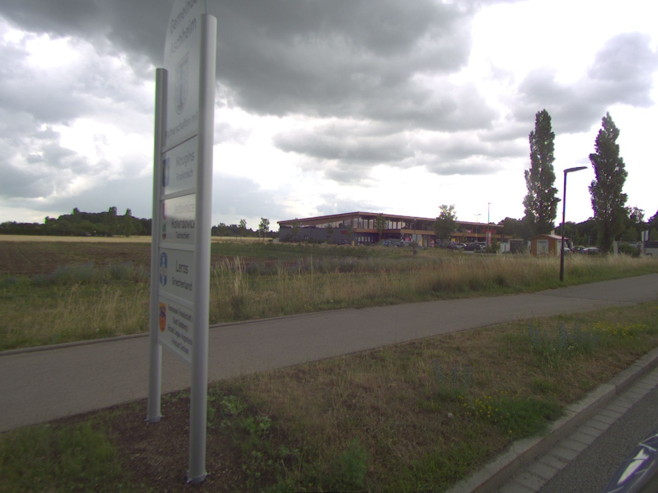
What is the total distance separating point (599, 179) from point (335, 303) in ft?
159

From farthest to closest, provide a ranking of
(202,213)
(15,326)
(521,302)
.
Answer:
(521,302)
(15,326)
(202,213)

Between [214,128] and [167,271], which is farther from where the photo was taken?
[167,271]

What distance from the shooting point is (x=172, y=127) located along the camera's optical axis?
296cm

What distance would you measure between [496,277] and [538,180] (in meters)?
43.0

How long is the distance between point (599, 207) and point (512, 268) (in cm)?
3915

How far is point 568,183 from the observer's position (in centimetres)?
1494

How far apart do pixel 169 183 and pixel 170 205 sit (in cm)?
16

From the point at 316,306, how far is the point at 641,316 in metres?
5.98

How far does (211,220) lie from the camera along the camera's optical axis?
2310mm

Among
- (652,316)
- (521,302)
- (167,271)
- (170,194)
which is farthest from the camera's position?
(167,271)

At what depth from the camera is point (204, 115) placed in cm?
222

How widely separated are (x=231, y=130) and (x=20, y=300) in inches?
410

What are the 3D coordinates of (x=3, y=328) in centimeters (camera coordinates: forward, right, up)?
(668, -538, -131)

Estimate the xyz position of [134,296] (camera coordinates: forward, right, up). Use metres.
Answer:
(10.97, -5.26, -1.31)

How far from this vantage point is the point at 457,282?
11.9 metres

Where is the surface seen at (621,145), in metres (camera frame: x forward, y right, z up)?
(45.20, 32.13, 10.67)

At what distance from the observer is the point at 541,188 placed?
164 feet

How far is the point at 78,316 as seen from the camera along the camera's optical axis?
25.0 ft

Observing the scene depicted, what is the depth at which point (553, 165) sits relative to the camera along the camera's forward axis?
50.4 m

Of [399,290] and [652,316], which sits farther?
[399,290]

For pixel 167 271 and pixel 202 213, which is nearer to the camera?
pixel 202 213

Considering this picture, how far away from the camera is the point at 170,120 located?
9.85ft
